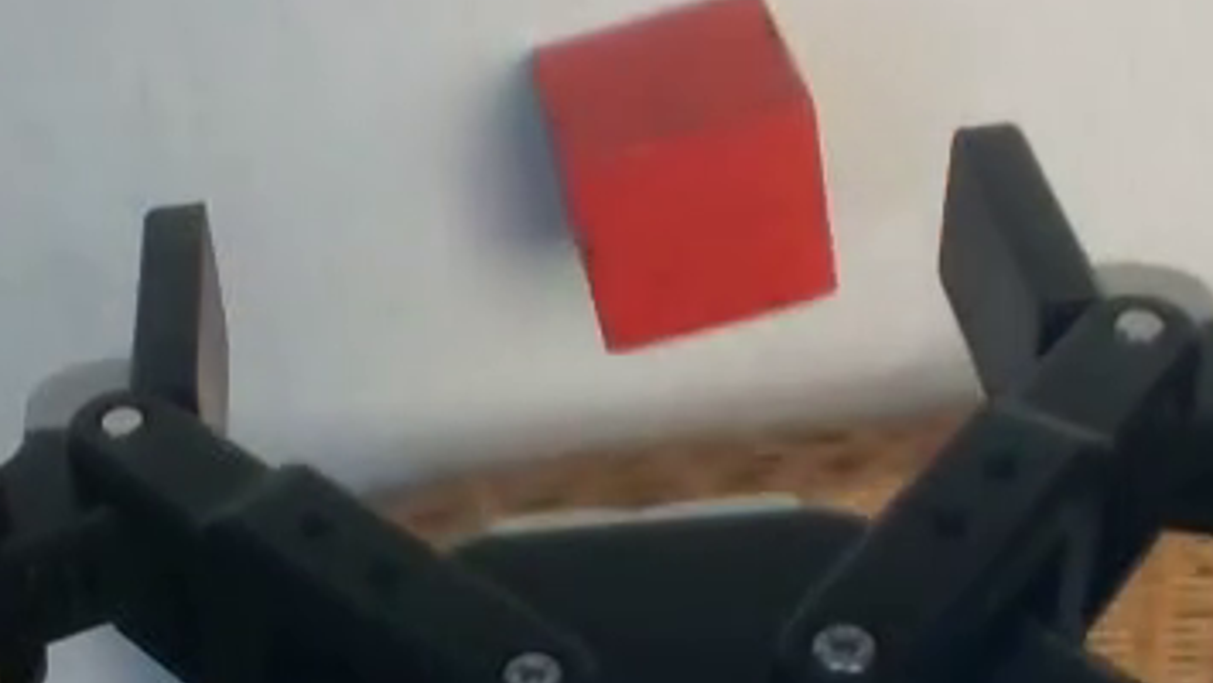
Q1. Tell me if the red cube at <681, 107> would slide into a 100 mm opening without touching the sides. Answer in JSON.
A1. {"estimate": true}

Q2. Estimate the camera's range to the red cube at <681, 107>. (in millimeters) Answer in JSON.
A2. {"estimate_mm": 416}

